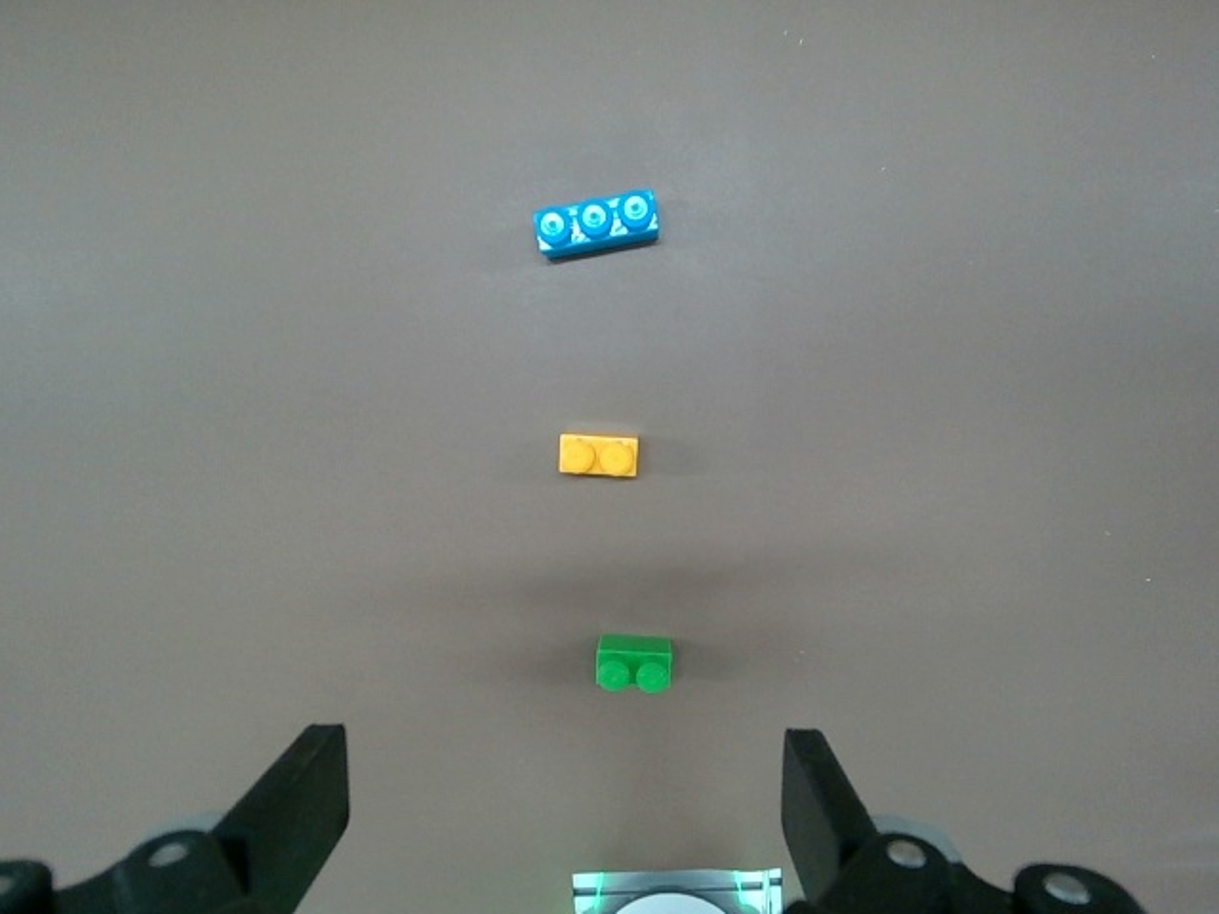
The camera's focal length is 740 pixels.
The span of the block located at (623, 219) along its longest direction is 10 cm.
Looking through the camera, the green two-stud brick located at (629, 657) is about 62 cm away.
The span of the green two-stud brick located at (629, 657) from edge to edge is 4 cm.
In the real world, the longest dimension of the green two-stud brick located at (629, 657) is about 6 cm.
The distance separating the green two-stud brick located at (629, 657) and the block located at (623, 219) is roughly 35 cm.
